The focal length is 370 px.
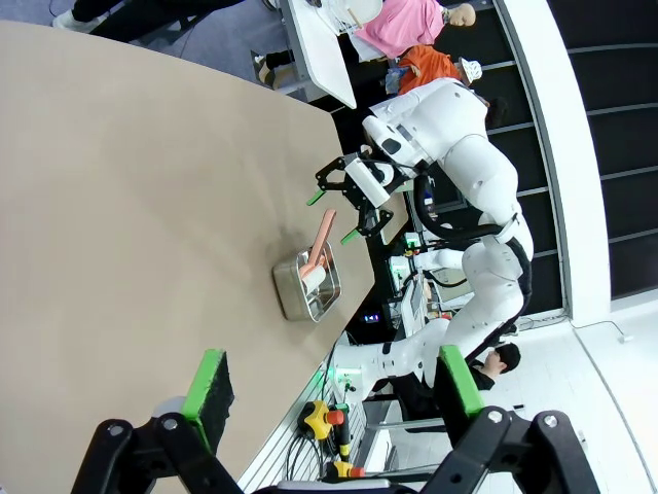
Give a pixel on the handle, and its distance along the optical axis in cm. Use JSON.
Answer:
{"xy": [326, 230], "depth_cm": 66.8}

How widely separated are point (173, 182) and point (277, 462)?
25.65 inches

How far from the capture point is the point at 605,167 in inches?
138.96

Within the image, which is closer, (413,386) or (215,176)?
(215,176)

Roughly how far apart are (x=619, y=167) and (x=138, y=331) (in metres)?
4.976

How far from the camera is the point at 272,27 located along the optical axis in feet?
10.737

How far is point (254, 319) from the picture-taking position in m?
0.561

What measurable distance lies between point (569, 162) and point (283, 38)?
3520mm

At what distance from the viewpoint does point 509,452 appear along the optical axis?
0.090 m

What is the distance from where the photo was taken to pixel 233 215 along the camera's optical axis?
1.854ft

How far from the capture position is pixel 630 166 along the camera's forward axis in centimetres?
339.7

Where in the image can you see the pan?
(306, 289)

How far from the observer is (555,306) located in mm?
4336

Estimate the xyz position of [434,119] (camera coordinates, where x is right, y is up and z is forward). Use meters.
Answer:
(0.169, 0.210, 0.550)

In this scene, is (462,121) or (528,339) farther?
(528,339)

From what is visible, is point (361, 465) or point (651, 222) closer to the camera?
point (361, 465)

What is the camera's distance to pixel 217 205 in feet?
1.742

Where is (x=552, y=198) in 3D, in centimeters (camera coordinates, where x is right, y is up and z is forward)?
(279.2, 67.9, 403.5)

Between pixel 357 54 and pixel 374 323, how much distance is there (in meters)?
2.089
